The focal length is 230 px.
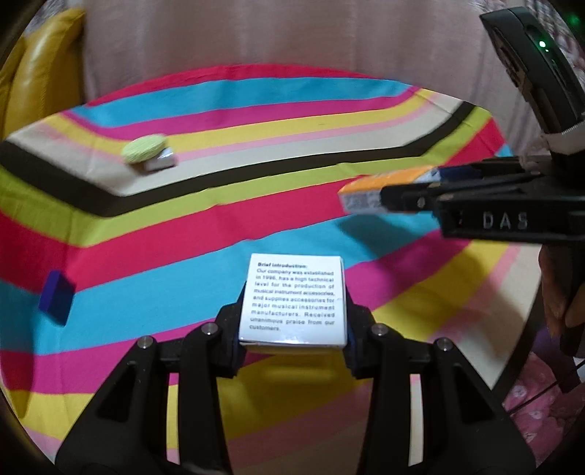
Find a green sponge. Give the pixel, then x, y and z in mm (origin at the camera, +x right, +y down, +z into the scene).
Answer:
(143, 147), at (-232, -133, 271)

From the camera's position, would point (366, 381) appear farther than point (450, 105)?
No

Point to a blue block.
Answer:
(56, 297)

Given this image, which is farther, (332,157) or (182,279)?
(332,157)

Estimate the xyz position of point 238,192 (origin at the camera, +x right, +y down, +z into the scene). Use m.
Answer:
(-0.070, -0.053, 0.277)

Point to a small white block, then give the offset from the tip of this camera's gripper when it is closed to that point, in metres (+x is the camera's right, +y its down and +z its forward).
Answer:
[160,162], offset (-0.209, -0.147, 0.166)

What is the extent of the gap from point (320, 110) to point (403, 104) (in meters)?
0.232

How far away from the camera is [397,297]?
172mm

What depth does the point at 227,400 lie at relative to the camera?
10.9 cm

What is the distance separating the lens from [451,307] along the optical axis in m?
0.162

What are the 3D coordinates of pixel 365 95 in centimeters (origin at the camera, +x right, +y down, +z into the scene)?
(18.3, -35.5, 47.6)

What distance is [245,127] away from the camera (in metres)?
0.392

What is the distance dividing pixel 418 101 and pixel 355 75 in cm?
17.4

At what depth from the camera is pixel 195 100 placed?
1.156ft

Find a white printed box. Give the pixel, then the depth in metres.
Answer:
[292,298], 0.084 metres

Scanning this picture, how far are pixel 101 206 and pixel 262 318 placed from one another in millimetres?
305

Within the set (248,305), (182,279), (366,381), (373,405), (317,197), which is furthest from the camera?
(317,197)

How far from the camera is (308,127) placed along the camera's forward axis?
43.0 centimetres

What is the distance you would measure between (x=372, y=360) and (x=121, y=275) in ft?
0.719

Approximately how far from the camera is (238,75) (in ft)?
1.221

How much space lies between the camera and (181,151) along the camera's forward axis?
1.104 feet
